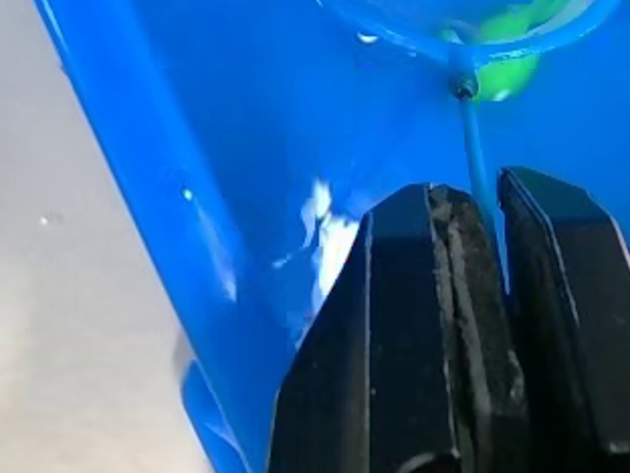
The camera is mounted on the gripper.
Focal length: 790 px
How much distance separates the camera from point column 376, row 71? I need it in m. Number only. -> 0.166
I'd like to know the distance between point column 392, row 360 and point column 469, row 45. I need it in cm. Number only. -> 11.8
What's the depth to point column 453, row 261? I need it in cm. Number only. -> 7.4
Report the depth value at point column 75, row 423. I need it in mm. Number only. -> 161
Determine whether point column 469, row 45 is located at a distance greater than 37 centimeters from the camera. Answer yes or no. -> no
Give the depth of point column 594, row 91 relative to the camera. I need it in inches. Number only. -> 7.2
